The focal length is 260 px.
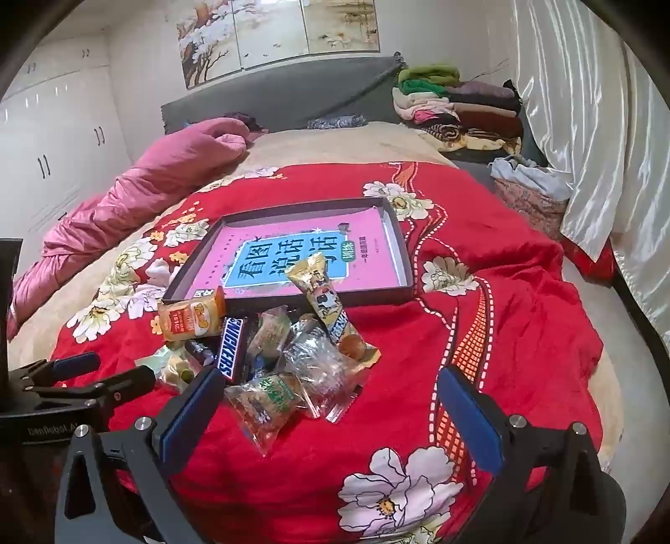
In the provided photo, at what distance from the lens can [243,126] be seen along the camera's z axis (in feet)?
4.01

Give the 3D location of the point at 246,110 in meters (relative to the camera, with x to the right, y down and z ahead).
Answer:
(-0.705, -1.513, 1.650)

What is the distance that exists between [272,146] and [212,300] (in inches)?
48.02

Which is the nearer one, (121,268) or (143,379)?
(143,379)

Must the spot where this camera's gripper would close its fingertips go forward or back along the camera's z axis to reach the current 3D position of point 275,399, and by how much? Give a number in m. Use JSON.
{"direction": "forward", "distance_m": 0.058}

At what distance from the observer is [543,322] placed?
217mm

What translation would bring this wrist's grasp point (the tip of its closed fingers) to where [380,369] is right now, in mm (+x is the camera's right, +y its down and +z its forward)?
(41, 30, 85)

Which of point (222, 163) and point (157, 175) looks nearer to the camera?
point (157, 175)

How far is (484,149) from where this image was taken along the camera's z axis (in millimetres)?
1249

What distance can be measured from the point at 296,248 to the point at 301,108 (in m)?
1.91

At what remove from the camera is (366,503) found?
5.89 inches

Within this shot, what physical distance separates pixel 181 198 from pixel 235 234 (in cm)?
53.6

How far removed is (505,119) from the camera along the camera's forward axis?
1125 mm

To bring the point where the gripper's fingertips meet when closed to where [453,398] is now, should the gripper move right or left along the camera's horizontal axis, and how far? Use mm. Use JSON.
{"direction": "right", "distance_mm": 51}

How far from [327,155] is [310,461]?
93.0 cm

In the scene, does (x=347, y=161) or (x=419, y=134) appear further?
(x=419, y=134)

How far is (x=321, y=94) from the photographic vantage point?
1588mm

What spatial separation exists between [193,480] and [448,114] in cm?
190.4

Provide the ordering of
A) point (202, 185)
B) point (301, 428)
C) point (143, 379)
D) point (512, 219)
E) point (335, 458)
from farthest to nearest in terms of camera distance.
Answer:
point (202, 185) > point (512, 219) > point (301, 428) > point (335, 458) > point (143, 379)

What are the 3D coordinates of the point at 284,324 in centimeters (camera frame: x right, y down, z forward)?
(-4.0, 2.7, 21.6)

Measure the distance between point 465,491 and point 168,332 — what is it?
0.33 m

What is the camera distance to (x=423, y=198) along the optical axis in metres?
0.45

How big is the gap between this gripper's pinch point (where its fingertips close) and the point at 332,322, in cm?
9.1

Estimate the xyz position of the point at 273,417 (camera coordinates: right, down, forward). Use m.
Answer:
(-0.046, 0.097, 0.180)

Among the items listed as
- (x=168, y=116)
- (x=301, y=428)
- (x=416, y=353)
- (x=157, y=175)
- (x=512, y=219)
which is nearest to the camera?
(x=301, y=428)

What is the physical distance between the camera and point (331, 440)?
0.18 meters

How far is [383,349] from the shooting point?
229mm
